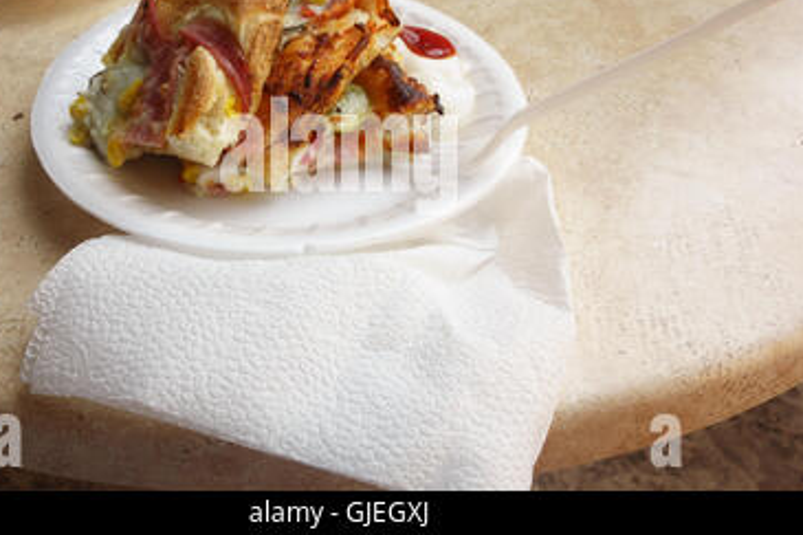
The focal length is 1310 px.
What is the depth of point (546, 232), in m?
0.585
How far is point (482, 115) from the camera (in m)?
0.650
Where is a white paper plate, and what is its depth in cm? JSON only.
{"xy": [265, 212], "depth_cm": 60.2}
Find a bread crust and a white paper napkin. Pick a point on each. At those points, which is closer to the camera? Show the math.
Bread crust: pixel (227, 5), depth ≈ 60.6 cm
White paper napkin: pixel (331, 344), depth ≈ 51.7 cm
Compare the depths: 51.7 < 60.6
Answer: white paper napkin
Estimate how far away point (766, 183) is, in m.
0.655
